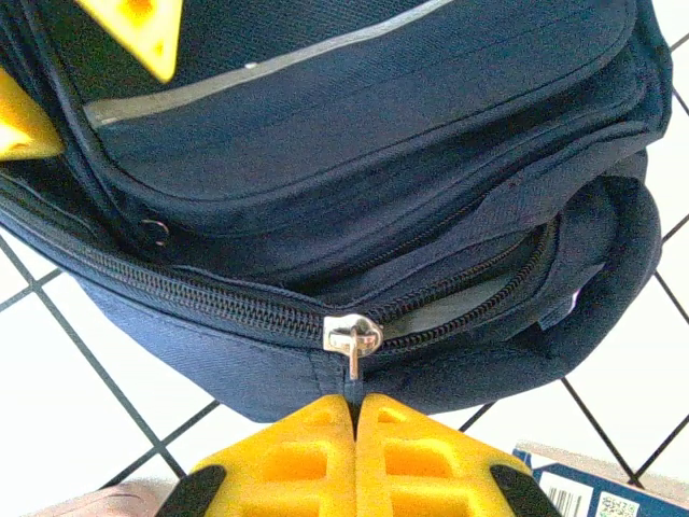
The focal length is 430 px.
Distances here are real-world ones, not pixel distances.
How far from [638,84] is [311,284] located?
0.16 meters

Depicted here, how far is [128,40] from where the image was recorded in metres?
0.13

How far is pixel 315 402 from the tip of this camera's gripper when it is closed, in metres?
0.01

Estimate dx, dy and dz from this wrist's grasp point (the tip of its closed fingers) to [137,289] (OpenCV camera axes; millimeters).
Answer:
(-56, -28, 18)

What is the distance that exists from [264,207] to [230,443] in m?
0.14

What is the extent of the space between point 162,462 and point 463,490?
0.20 meters

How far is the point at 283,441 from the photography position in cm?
7.1

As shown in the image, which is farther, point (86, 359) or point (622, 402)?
point (622, 402)

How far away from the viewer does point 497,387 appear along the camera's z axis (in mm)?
148

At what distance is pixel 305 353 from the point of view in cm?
10.6

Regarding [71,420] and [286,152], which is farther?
[71,420]

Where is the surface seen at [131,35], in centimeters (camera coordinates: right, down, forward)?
(-6.4, -6.9, 12.7)

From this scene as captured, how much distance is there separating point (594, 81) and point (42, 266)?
0.26 metres

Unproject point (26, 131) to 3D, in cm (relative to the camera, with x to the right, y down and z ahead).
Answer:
(-10.2, -4.2, 13.5)

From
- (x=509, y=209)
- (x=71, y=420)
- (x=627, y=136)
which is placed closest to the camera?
(x=509, y=209)

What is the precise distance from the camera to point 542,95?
0.16m

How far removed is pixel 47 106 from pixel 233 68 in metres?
0.07

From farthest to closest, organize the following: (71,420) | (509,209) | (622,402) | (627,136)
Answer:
(622,402), (71,420), (627,136), (509,209)

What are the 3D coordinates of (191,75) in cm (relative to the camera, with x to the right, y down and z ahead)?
(-5.6, -6.8, 15.4)

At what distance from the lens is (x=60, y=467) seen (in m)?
0.20

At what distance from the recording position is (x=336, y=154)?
14.1 centimetres

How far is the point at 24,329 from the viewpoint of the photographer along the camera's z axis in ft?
0.66

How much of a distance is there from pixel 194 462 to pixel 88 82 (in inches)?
6.95

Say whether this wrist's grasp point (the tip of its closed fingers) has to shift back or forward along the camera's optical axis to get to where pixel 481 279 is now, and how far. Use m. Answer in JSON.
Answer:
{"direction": "forward", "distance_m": 0.042}

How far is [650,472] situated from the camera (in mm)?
268

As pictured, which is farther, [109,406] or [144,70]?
[109,406]

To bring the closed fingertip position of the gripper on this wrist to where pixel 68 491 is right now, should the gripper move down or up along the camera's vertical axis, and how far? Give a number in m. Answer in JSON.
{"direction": "down", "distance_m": 0.074}
